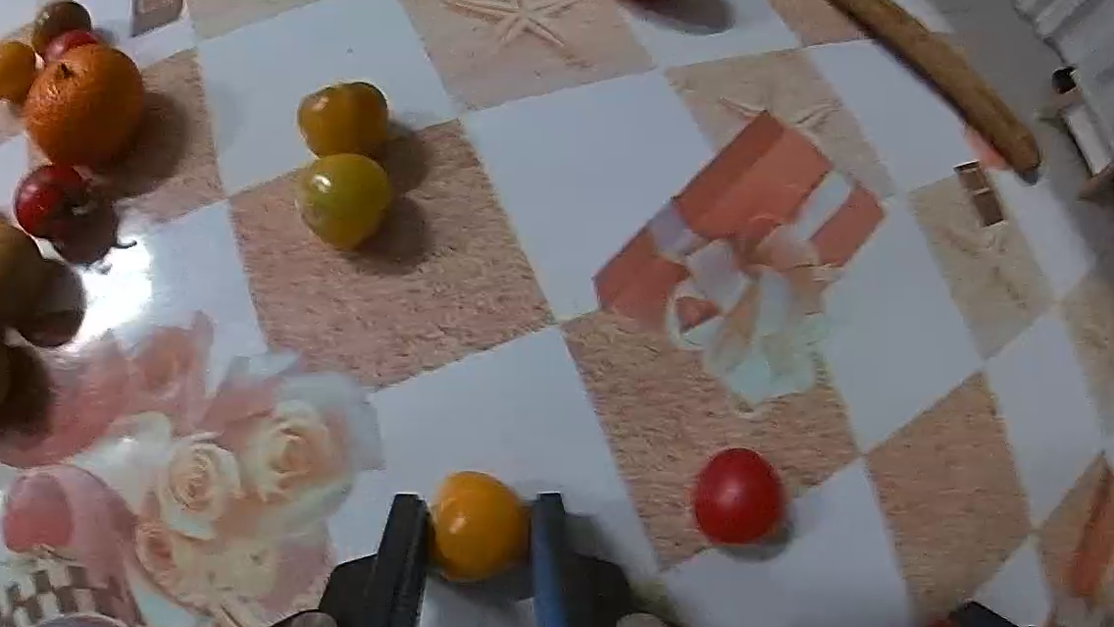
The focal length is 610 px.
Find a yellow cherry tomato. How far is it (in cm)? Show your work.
Pixel: (477, 524)
Opposite edges: (480, 472), (480, 582)
Size in the image = 582 - 472 = 110 px
Real size: about 2.2 cm
Depth = focal length * real size / size in the image = 610 * 2.2 / 110 = 12.2 cm
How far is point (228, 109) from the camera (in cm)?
15.3
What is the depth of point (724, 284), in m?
0.15
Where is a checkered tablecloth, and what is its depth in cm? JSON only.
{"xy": [570, 157], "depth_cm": 15.4}
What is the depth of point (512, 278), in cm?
14.4
